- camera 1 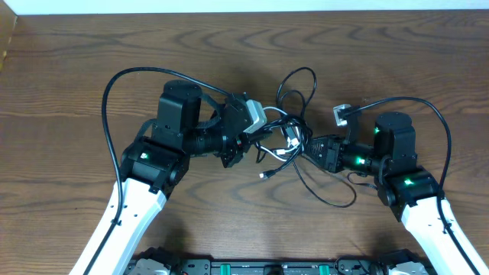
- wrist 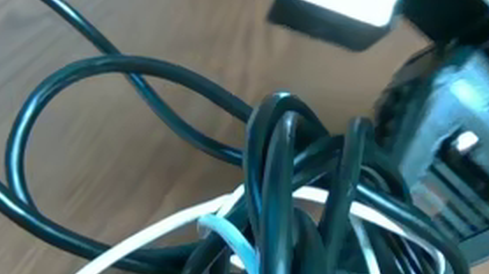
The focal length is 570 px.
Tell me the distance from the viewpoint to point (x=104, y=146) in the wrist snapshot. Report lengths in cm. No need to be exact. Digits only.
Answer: 51
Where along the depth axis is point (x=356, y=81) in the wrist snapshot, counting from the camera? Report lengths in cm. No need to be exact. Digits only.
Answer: 57
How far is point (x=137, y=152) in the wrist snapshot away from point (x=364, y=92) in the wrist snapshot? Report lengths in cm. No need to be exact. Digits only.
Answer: 22
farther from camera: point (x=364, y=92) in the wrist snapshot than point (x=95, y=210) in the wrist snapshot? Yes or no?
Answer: Yes.
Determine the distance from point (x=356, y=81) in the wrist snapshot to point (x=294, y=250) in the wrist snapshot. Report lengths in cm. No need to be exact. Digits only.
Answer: 49
